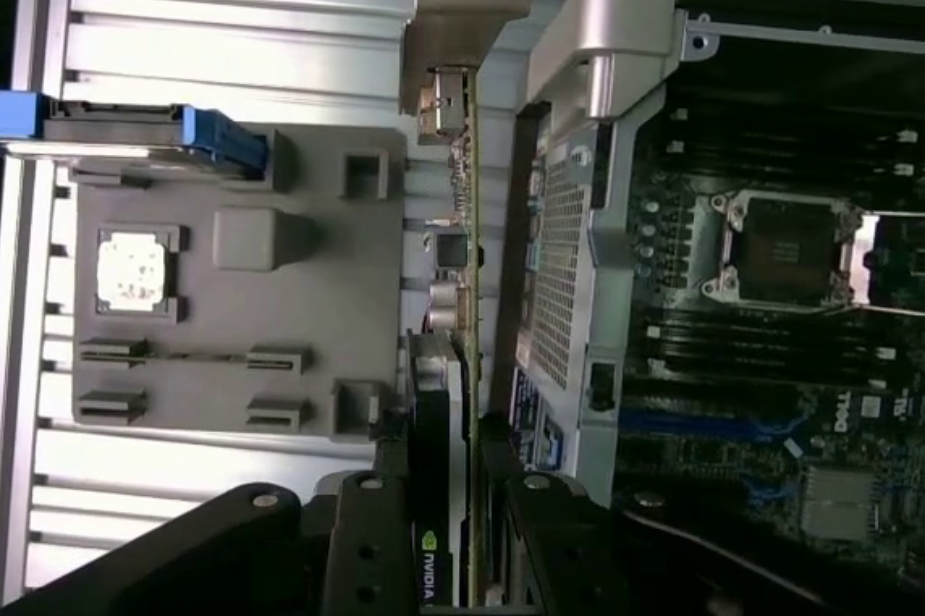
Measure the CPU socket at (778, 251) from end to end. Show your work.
True size ≈ 8.3 cm
Edges: (722, 246), (851, 258)
Size in the image = √((851 − 722)² + (258 − 246)²) = 130 px
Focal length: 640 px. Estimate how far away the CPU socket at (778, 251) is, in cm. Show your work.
Distance = focal length × true size / size in the image = 640 × 8.3 / 130 = 40.9 cm
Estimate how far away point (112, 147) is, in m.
0.280
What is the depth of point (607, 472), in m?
0.262
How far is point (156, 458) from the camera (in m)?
0.442
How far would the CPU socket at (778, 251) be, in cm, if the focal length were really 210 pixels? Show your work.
Distance = focal length × true size / size in the image = 210 × 8.3 / 130 = 13.4 cm
